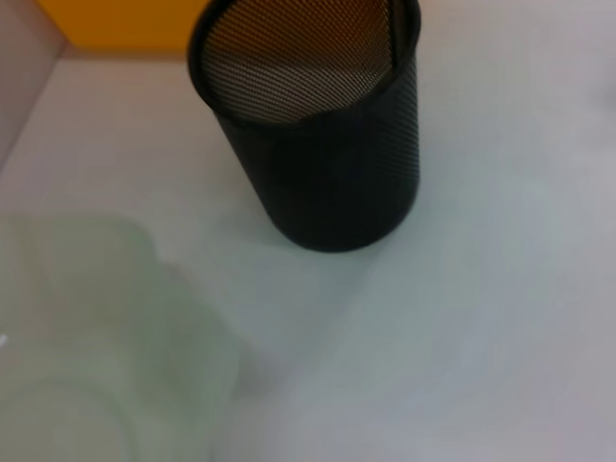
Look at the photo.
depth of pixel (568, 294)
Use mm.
approx. 250 millimeters

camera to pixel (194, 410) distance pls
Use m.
approx. 0.260 meters

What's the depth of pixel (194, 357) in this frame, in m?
approx. 0.267 meters

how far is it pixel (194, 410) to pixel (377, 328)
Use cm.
approx. 8.8 centimeters

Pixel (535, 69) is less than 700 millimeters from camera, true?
yes

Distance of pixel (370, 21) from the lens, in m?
approx. 0.238 meters

